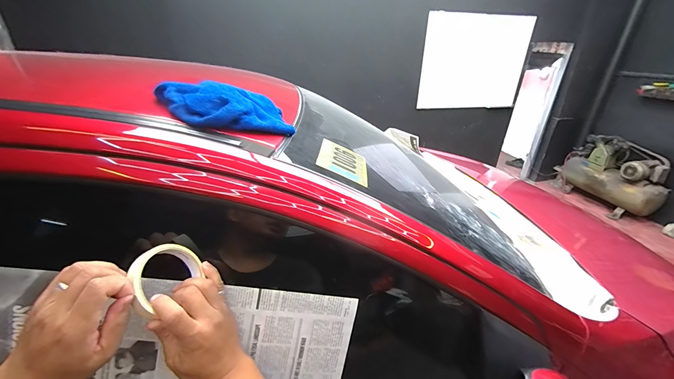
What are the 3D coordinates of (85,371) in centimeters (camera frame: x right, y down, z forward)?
(-25.8, 18.7, 29.1)

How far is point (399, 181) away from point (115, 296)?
49.8 centimetres

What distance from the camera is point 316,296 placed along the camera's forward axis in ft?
1.455

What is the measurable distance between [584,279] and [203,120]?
38.12 inches

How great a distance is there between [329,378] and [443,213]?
14.77 inches

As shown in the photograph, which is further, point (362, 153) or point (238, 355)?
point (362, 153)

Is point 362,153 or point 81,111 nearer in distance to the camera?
point 81,111

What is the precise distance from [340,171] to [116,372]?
1.471 ft

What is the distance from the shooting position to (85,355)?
0.286m

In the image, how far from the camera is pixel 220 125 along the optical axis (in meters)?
0.461

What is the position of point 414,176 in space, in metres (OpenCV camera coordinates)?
(0.193, -0.032, 0.706)

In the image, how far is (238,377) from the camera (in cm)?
37.2

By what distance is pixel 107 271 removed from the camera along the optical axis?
30.8 centimetres

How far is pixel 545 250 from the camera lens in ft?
2.745

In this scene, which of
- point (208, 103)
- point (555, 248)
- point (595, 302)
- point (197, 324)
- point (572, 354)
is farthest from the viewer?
point (555, 248)

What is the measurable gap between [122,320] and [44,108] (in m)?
0.340

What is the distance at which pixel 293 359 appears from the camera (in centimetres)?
45.6

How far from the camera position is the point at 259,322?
1.430 feet

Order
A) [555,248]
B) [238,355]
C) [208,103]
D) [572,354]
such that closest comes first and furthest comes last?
[238,355], [208,103], [572,354], [555,248]

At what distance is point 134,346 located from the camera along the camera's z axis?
16.11 inches

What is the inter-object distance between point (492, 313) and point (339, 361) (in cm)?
27.9

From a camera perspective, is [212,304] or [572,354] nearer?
[212,304]

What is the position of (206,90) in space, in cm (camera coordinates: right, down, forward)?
(-22.2, -16.7, 48.0)
